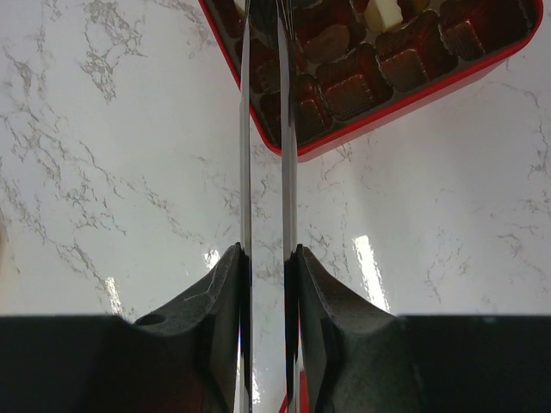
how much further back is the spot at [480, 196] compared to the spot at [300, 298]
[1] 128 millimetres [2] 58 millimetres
[1]
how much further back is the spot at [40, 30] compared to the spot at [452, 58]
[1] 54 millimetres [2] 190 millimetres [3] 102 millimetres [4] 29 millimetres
[3]
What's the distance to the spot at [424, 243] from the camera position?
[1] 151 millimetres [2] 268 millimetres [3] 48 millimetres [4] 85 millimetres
[2]
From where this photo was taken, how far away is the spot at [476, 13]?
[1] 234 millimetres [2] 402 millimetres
[1]
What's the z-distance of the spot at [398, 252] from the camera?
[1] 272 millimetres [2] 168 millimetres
[1]
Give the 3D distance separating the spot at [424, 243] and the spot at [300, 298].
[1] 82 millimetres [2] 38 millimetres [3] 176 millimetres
[3]
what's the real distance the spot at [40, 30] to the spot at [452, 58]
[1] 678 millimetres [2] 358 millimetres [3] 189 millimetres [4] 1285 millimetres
[2]
